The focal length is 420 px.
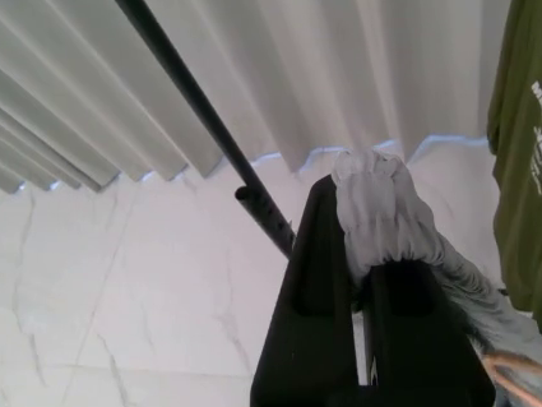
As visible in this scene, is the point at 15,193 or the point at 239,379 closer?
the point at 239,379

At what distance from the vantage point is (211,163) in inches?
65.78

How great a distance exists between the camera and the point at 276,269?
4.498 ft

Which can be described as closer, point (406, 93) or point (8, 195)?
point (406, 93)

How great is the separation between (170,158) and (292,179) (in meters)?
0.492

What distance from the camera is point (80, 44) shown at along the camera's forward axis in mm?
1190

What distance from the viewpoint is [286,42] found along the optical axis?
116.5cm

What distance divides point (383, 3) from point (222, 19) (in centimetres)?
40.7

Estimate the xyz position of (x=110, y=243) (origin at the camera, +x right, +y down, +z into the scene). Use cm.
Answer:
(-62.3, 15.5, 169.3)

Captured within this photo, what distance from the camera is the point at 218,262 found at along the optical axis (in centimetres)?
147.2

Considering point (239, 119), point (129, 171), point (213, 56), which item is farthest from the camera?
point (129, 171)

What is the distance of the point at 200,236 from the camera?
61.34 inches

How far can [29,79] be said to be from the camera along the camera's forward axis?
1326 millimetres

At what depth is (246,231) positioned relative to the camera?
1.500 meters

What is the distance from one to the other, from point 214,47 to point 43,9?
0.433 metres

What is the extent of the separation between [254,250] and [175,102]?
0.561m

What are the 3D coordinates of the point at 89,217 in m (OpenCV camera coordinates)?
(-0.748, 0.058, 1.806)

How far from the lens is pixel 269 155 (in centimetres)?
163.5

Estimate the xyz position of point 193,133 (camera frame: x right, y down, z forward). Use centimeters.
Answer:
(-27.4, -25.2, 152.5)

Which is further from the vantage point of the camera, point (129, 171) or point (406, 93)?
point (129, 171)

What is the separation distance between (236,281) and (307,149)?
1.787ft

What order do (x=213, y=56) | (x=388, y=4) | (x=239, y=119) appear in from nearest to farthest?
(x=388, y=4), (x=213, y=56), (x=239, y=119)

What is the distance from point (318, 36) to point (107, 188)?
1.184 m
